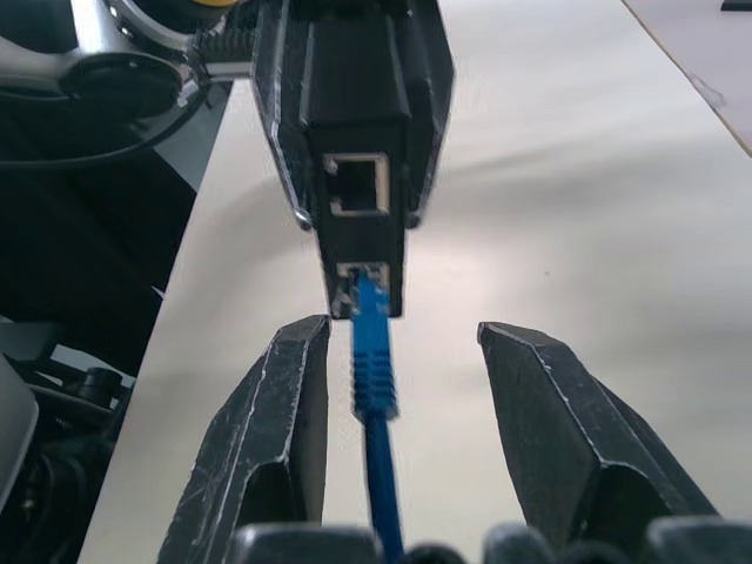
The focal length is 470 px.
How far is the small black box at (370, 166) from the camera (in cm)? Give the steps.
Real span ≈ 1.7 cm
Opposite edges: (311, 166), (407, 166)
Apparent span = 407 − 311 = 96 px
Depth = focal length × real span ÷ apparent span = 470 × 1.7 ÷ 96 = 8.3 cm
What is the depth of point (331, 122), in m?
0.079
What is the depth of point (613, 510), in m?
0.061
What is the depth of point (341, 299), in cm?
10.8
